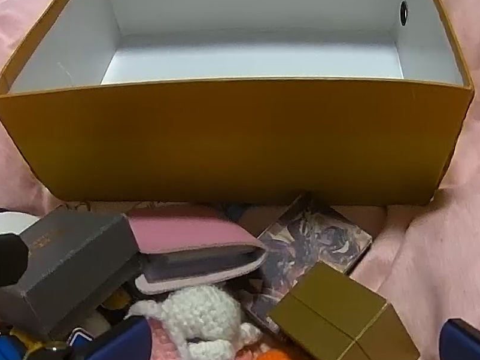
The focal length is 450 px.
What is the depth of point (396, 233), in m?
0.30
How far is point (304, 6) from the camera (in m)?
0.40
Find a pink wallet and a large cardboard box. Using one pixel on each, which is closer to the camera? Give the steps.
Pink wallet: pixel (186, 244), depth ≈ 23.5 cm
Large cardboard box: pixel (249, 66), depth ≈ 40.3 cm
Compare the depths: 23.5 < 40.3
Answer: pink wallet
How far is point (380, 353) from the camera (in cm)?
21.7
